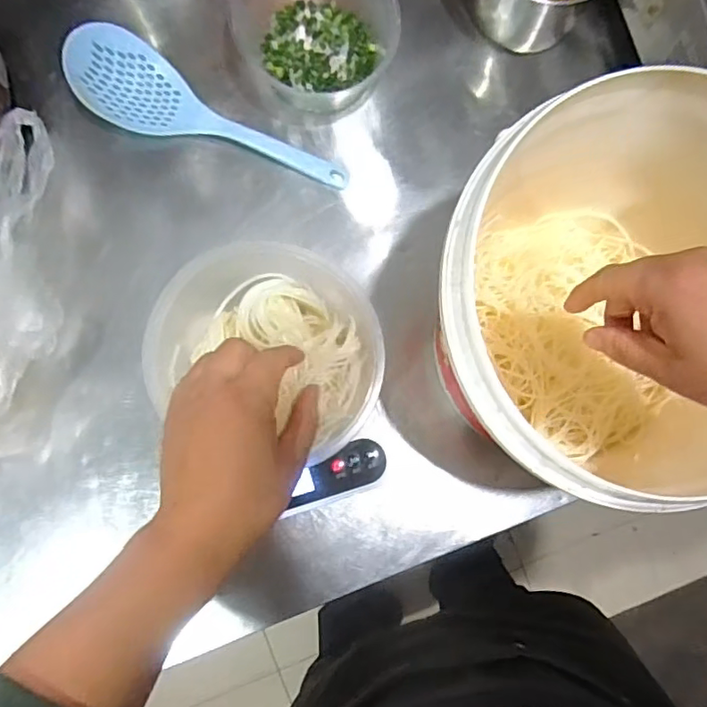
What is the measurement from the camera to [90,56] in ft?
1.870

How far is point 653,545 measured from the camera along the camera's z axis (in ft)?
4.164

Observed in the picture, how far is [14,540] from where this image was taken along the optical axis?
0.550 metres

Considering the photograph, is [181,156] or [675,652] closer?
[181,156]

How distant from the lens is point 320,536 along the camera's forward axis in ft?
1.804

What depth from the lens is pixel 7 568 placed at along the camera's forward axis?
54.5 centimetres

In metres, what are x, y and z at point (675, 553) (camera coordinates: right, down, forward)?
(0.765, 0.475, 1.264)

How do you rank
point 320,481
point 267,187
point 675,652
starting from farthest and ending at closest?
1. point 675,652
2. point 267,187
3. point 320,481

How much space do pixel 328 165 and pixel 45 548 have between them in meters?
0.433

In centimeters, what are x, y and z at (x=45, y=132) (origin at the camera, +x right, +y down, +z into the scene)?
(-26.7, -19.1, 58.6)

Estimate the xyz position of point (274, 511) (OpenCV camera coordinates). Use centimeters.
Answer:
(-4.5, 9.5, 34.9)

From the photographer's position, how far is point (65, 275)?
58.0 centimetres

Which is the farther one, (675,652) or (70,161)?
(675,652)

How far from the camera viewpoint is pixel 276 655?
1261mm

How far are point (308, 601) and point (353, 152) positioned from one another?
430 millimetres

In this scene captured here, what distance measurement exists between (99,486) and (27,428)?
0.078m

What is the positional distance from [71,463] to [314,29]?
0.466 m

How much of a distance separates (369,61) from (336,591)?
1.677ft

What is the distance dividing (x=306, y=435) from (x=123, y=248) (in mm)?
316

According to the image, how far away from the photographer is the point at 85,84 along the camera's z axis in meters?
0.567

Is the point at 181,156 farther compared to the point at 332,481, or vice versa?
the point at 181,156

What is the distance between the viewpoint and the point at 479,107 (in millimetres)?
604

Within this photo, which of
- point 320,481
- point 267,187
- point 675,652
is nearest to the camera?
point 320,481
